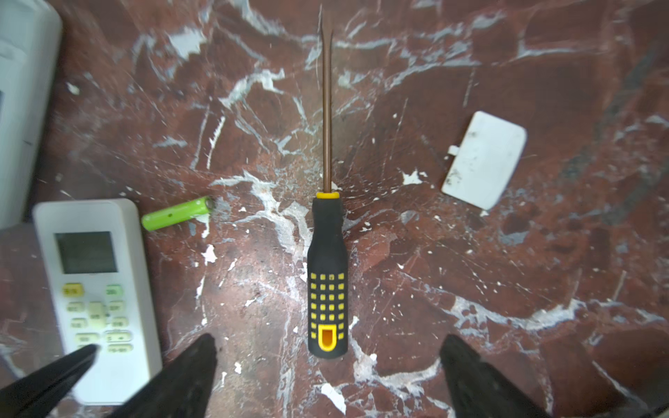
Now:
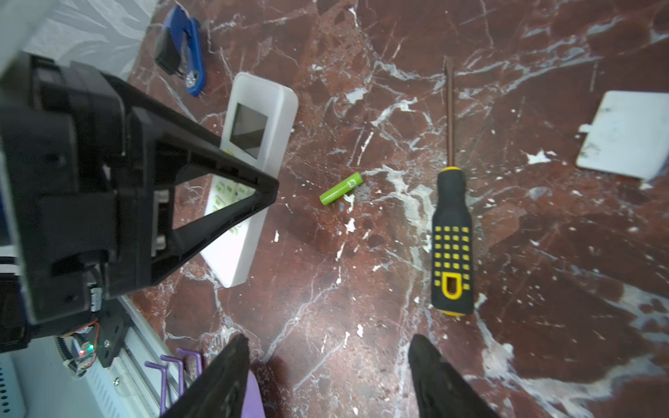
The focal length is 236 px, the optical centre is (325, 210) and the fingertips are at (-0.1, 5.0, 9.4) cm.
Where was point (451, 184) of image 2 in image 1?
[327, 220]
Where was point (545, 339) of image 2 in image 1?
[400, 345]
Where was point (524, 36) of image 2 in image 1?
[415, 5]
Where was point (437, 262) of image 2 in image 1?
[313, 313]
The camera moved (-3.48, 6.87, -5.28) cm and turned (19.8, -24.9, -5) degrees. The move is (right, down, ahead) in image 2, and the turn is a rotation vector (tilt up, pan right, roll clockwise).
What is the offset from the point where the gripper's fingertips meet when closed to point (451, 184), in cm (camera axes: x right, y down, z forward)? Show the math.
Match in image 1: (327, 220)
Lens distortion: small
Without the rotation = (327, 220) rotated by (-19.8, 24.9, 5) degrees = (438, 319)
Disparity in y = 319 − 184 = 135 px
Pixels from centre = 319 − 210 = 109 px
Depth = (focal length × move down − pixels from centre × move ahead) ÷ disparity = (236 × 6.87 − 109 × (-5.28)) ÷ 135 = (1621.32 − (-575.52)) ÷ 135 = 2196.84 ÷ 135 = 16.3 cm
Right of the camera = (x − centre x) × depth ÷ focal length = (451 − 325) × 16.3 ÷ 236 = 8.7 cm
Down from the camera = (y − centre y) × depth ÷ focal length = (184 − 210) × 16.3 ÷ 236 = -1.8 cm
Offset = (right, down, depth) − fingertips = (8.7, -1.8, 16.3) − (-0.1, 5.0, 9.4) = (8.8, -6.8, 6.9) cm
Between the fingers? no
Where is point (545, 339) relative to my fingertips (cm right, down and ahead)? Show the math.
Match in image 1: (400, 345)
Lens distortion: small
Without the rotation = (400, 345) rotated by (-19.8, 24.9, 5) degrees = (587, 599)
Disparity in y = 599 − 339 = 260 px
Pixels from centre = 599 − 210 = 389 px
Depth = (focal length × move down − pixels from centre × move ahead) ÷ disparity = (236 × 6.87 − 389 × (-5.28)) ÷ 260 = (1621.32 − (-2053.92)) ÷ 260 = 3675.24 ÷ 260 = 14.1 cm
Right of the camera ≈ 13.2 cm
Down from the camera ≈ 7.2 cm
Offset = (right, down, depth) − fingertips = (13.2, 7.2, 14.1) − (-0.1, 5.0, 9.4) = (13.3, 2.2, 4.7) cm
Between the fingers? no
